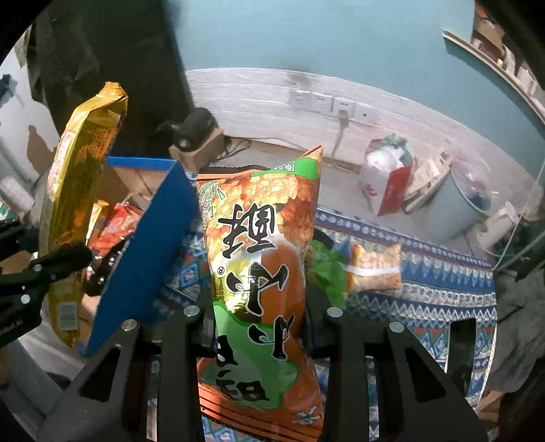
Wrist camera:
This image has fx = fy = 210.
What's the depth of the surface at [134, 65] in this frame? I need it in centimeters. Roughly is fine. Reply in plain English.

The estimated depth of the surface at [134, 65] from the camera is 51 centimeters.

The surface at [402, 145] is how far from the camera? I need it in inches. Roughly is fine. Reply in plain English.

The surface at [402, 145] appears at a camera distance of 24 inches.

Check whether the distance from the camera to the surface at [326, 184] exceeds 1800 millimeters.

no

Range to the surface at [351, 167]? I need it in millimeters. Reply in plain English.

The camera sees the surface at [351, 167] at a depth of 880 millimeters.

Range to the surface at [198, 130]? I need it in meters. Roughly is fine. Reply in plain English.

In camera coordinates, the surface at [198, 130] has a depth of 0.85 meters.

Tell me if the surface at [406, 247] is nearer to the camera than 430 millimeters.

yes

